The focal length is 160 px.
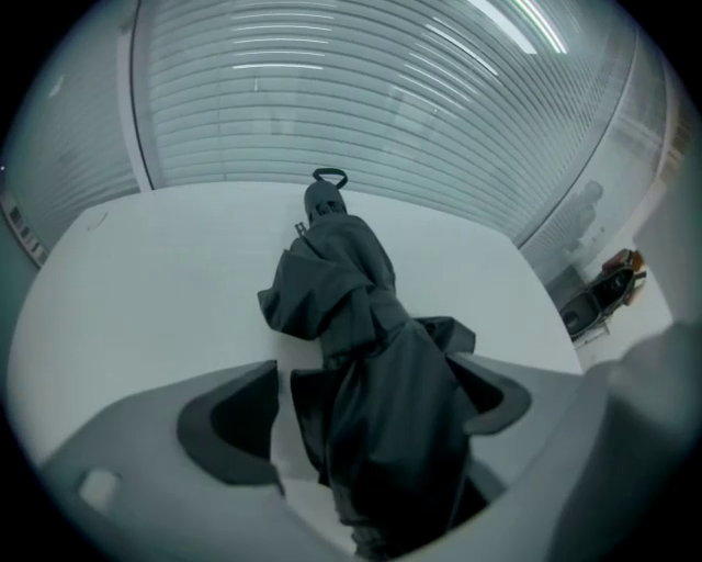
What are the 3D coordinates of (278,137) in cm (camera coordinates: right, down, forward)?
(-18.3, -34.6, 30.9)

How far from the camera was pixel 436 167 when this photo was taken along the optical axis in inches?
15.60

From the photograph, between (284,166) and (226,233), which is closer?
(226,233)

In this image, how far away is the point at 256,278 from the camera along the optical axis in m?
0.222

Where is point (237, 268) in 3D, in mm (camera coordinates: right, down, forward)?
(-177, -17, 223)

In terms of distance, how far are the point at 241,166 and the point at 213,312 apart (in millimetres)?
409

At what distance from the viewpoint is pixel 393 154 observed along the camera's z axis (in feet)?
1.210

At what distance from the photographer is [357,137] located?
0.330 metres

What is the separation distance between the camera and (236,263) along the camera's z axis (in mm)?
227

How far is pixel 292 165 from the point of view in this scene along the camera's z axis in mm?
369

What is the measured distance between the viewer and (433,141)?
33.6 cm

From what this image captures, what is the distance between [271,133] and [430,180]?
45.4 cm

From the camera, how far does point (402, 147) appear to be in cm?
35.4

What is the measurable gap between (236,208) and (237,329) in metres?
0.260

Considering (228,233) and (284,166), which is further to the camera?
(284,166)

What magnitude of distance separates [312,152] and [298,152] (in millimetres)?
33

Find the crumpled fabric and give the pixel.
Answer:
(378, 407)
